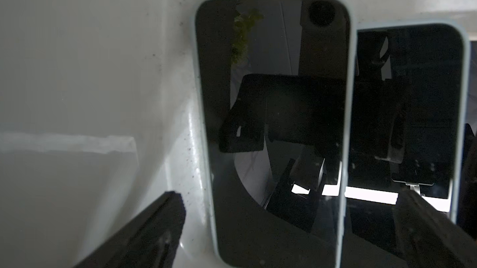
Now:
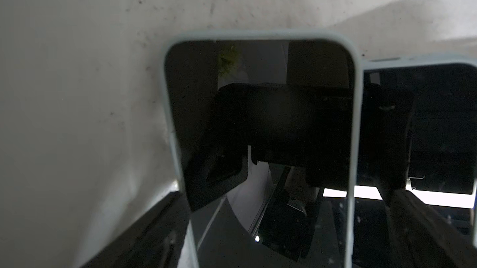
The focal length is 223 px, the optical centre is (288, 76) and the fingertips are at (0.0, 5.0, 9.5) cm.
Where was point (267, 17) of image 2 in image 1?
out of view
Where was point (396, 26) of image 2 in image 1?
out of view
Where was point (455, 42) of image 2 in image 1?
[439, 14]
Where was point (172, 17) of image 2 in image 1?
out of view
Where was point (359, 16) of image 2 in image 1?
out of view
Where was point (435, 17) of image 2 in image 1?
out of view
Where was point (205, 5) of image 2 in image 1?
out of view
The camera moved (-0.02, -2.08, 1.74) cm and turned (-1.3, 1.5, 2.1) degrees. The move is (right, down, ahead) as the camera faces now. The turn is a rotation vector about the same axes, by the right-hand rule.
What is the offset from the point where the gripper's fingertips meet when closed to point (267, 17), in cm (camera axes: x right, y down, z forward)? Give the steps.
Same point in image 1: out of view, so can't triangulate
Estimated depth ≈ 8.8 cm
Right of the camera = (x - centre x) × depth / focal length = (267 - 288) × 8.8 / 223 = -0.8 cm
Down from the camera = (y - centre y) × depth / focal length = (17 - 76) × 8.8 / 223 = -2.3 cm
Offset = (right, down, depth) - fingertips = (-0.8, -2.3, 8.8) - (0.0, 5.0, 9.5) = (-0.8, -7.3, -0.7) cm
If I closed now, would that point be between the fingertips? no
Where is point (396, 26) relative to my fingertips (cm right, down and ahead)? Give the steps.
Same point in image 1: out of view, so can't triangulate
Estimated depth ≈ 9.4 cm
Right of the camera = (x - centre x) × depth / focal length = (396 - 288) × 9.4 / 223 = 4.6 cm
Down from the camera = (y - centre y) × depth / focal length = (26 - 76) × 9.4 / 223 = -2.1 cm
Offset = (right, down, depth) - fingertips = (4.6, -2.1, 9.4) - (0.0, 5.0, 9.5) = (4.6, -7.1, -0.1) cm
If I closed now, would that point be between the fingertips? no
